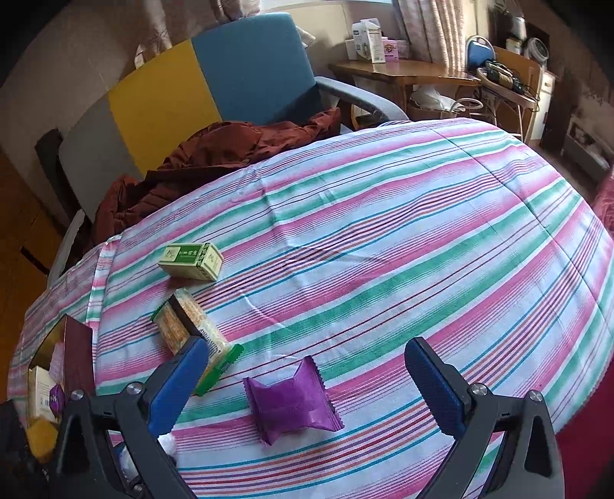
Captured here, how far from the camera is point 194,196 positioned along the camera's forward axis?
0.346 metres

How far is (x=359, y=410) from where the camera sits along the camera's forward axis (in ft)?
0.482

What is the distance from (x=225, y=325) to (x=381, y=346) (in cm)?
14.1

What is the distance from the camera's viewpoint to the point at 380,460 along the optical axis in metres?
0.120

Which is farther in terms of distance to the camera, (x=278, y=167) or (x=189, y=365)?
(x=278, y=167)

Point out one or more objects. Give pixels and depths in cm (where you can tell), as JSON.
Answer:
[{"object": "purple sachet", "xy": [294, 403], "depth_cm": 13.3}, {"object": "armchair", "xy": [230, 81], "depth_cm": 58.8}, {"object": "rust-coloured garment", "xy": [215, 154], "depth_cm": 41.6}, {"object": "striped cloth", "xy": [384, 246], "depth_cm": 22.2}, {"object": "wooden side table", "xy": [399, 71]}]

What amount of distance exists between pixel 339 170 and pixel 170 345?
0.295 m

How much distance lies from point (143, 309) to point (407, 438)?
0.304m

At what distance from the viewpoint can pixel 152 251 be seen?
0.293 m

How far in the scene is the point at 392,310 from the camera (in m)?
0.186

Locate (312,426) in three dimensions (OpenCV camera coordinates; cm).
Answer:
(0.5, 10.1, 12.7)

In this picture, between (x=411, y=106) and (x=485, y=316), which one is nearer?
(x=485, y=316)

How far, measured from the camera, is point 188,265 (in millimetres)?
223

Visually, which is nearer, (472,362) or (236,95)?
(472,362)

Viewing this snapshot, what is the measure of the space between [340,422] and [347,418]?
0.049ft

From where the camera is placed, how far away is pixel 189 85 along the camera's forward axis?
0.551 m

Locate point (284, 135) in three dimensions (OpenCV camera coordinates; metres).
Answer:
(-0.043, -0.272, 0.428)

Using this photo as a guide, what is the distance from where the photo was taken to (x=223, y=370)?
0.179 m
